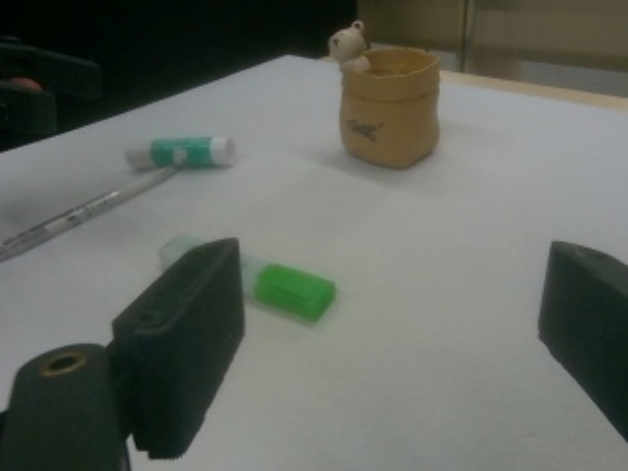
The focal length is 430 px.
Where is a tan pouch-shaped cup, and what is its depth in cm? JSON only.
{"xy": [389, 124], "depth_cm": 32.7}
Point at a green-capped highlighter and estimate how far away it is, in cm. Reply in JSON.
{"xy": [281, 287], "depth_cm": 23.2}
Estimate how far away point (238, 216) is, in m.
0.316
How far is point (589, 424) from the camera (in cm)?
17.4
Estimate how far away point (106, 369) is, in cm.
6.0
